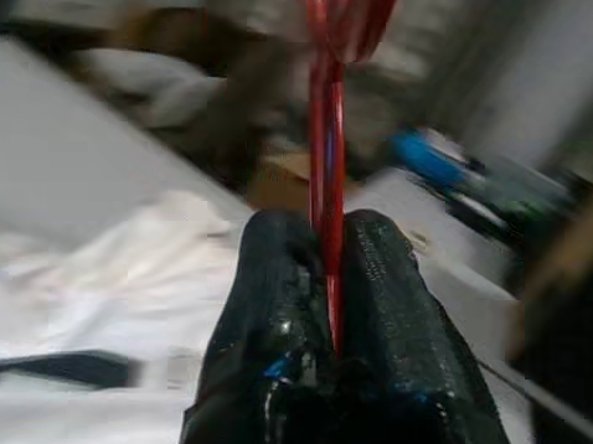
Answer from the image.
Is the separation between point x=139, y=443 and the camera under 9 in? no
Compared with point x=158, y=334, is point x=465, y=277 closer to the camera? no
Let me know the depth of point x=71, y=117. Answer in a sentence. The z-distance from the camera to point x=71, y=117 is 32.3 in.
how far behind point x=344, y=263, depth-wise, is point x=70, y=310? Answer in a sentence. The additional distance from the camera to point x=70, y=310, beyond point x=344, y=263, is 11.8 in.
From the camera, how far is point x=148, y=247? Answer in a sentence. From the look of it, point x=148, y=247 is 20.9 in from the camera.
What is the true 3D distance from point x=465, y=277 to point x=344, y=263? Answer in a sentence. The 3D distance between point x=465, y=277 and point x=344, y=263 comes to 36.9 in.
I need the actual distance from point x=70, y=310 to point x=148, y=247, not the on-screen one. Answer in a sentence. distance from point x=70, y=310 to point x=148, y=247 is roughly 6.3 in
